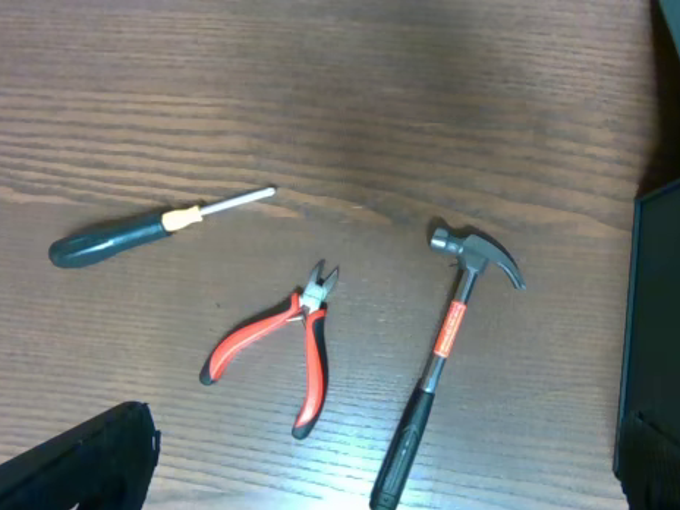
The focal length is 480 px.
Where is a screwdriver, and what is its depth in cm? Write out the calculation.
Position in the image: (81, 249)
Edge pixels: (50, 260), (273, 186)
Apparent size = √((273 - 50)² + (260 - 186)²) = 235 px
Real size ≈ 14.9 cm
Distance = focal length × real size / apparent size = 480 × 14.9 / 235 = 30.4 cm
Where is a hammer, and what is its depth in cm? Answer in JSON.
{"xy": [475, 251], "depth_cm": 30.4}
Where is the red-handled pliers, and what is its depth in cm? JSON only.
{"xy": [305, 308], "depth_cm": 30.6}
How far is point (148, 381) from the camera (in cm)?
31.2
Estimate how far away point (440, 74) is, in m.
0.328
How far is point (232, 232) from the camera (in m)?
0.320
